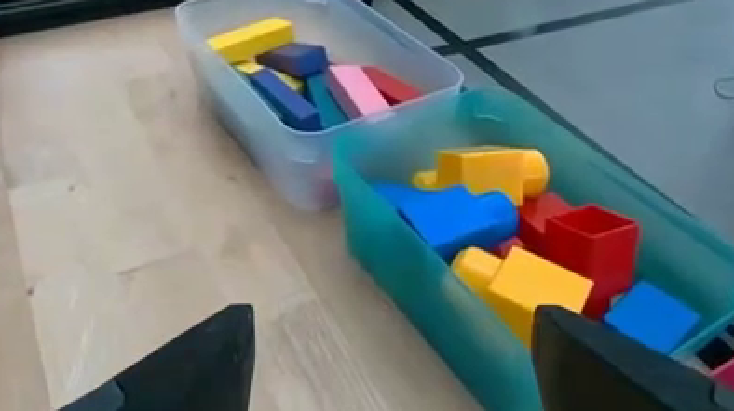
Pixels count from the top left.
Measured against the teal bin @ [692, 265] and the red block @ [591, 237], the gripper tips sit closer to the red block.
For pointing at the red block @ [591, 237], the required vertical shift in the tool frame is down.
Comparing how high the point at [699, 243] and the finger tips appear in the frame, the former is higher.
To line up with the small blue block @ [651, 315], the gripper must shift right.
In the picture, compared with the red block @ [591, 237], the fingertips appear lower.
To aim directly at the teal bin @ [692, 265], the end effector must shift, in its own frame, down.
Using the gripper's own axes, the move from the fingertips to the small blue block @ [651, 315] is 137 mm to the right, 84 mm down and 155 mm forward.
